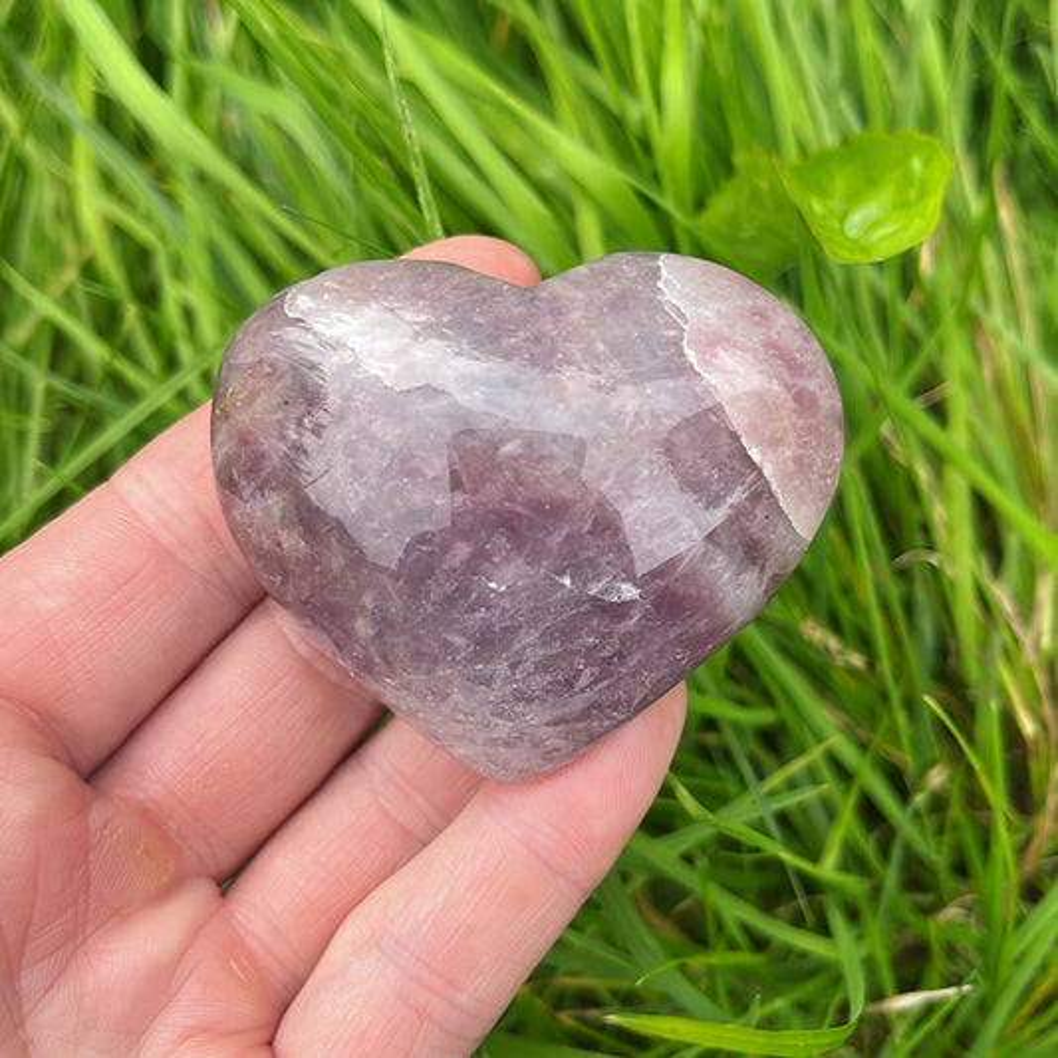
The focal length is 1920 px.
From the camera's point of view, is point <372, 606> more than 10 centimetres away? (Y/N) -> Y.
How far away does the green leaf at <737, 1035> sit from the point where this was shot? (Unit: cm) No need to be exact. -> 31 centimetres from the camera.
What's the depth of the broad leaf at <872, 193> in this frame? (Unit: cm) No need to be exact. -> The camera is 32 centimetres from the broad leaf at <872, 193>.
